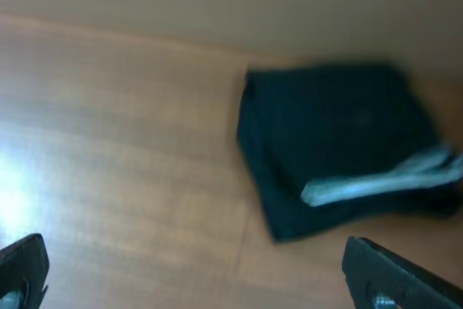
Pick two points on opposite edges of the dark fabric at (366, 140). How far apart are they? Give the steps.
Physical size ≈ 26.1 cm
Opposite edges: (246, 159), (434, 130)
Size in the image = √((434 − 246)² + (159 − 130)²) = 190 px
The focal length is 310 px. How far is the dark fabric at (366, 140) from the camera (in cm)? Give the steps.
Depth = focal length × physical size ÷ size in the image = 310 × 26.1 ÷ 190 = 42.6 cm
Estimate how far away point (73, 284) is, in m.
0.376
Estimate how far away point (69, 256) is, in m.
0.391
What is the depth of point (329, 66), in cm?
48.8
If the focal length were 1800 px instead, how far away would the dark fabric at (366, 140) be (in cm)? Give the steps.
Depth = focal length × physical size ÷ size in the image = 1800 × 26.1 ÷ 190 = 247.3 cm
